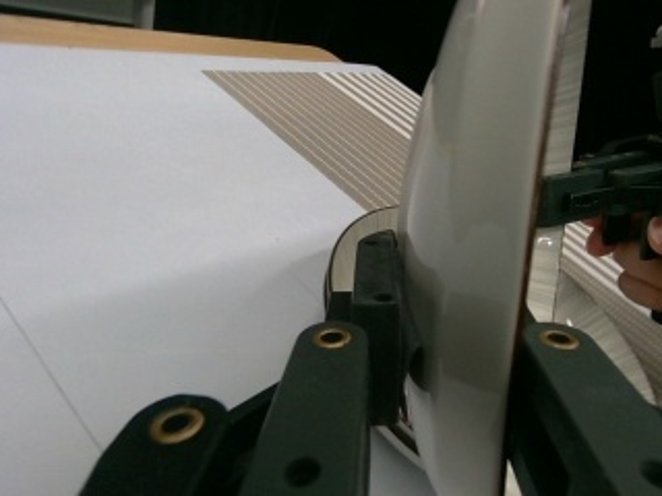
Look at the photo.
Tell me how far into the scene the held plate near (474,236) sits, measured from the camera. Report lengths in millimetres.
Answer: Approximately 66 mm.
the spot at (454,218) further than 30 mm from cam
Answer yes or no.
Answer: Yes.
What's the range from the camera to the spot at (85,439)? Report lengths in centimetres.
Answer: Approximately 16.1 cm.
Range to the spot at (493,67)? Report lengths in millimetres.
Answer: Approximately 63 mm.
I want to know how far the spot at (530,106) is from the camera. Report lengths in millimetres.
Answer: Approximately 61 mm.
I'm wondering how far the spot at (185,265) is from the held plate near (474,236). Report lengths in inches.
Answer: Approximately 7.6 in.
